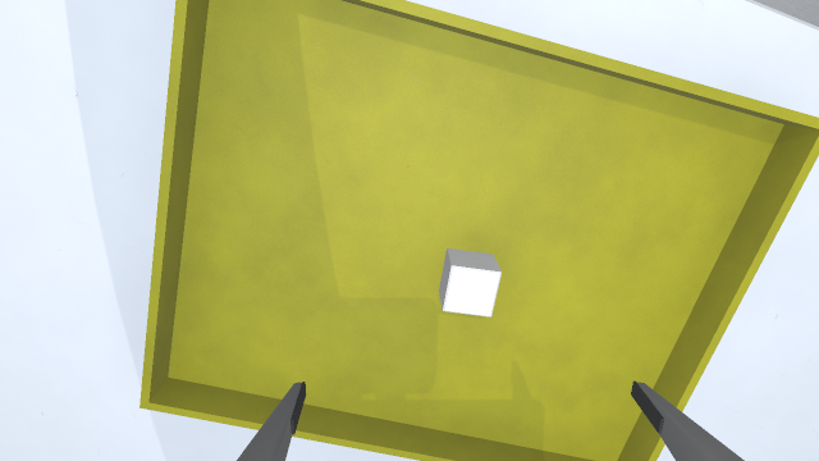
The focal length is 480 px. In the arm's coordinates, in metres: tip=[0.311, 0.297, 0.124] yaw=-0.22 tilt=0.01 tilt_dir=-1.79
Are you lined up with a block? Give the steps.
Block: pixel (469, 282)
Going straight down, the gripper lands at: (434, 226)
Gap right in the image ≈ 0.016 m
Gap up in the image ≈ -0.022 m
Image right, in the arm's axes = (cos(yaw), sin(yaw)) = (cos(-0.22), sin(-0.22)) = (0.976, -0.218)
Image up, in the arm's axes = (-sin(yaw), cos(yaw)) = (0.218, 0.976)
Move = gap right · image right + gap up · image up = 0.016 · (0.976, -0.218) + (-0.022) · (0.218, 0.976) = (0.011, -0.025) m
Goal = tip + move = (0.311, 0.297) + (0.011, -0.025) = (0.322, 0.272) m
Length of the move = √(0.011² + (-0.025)²) = 0.027 m
Lined up (within 0.02 m)? 0.027 ≥ 0.02, so no
